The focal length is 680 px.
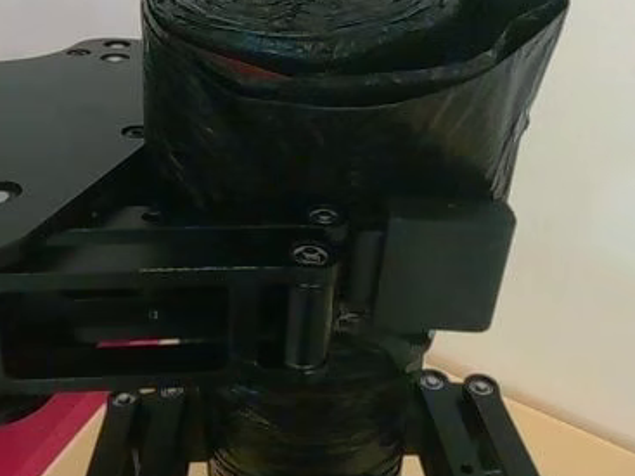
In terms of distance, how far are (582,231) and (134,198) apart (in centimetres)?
21.3

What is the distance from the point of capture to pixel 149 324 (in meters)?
0.097

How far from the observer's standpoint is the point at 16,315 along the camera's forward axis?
9.2 centimetres

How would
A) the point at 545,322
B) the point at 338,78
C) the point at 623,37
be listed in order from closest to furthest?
1. the point at 338,78
2. the point at 623,37
3. the point at 545,322

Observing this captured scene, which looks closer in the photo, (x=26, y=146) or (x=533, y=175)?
(x=26, y=146)

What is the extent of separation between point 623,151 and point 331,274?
7.48 inches

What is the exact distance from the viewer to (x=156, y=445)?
0.135m

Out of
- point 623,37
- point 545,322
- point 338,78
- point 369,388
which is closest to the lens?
point 338,78

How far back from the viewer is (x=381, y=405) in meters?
0.142

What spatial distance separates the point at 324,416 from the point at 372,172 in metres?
0.060

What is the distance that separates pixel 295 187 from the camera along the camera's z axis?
9.8cm

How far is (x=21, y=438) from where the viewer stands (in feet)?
1.061

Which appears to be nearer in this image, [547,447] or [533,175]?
[533,175]

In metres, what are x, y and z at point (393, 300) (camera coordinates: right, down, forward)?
(0.012, 0.010, 0.108)

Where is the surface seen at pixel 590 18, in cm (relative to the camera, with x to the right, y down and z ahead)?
(9.1, -7.4, 22.8)

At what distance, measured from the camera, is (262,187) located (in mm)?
94

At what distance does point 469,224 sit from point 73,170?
0.189 feet

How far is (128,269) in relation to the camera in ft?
0.290

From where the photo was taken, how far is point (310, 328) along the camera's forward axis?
0.318 ft

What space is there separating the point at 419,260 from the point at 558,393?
0.243 metres

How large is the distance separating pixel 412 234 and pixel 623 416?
25.4 centimetres

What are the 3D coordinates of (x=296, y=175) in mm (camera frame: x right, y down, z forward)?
(-3, -9, 96)

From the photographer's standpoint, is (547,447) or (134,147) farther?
(547,447)
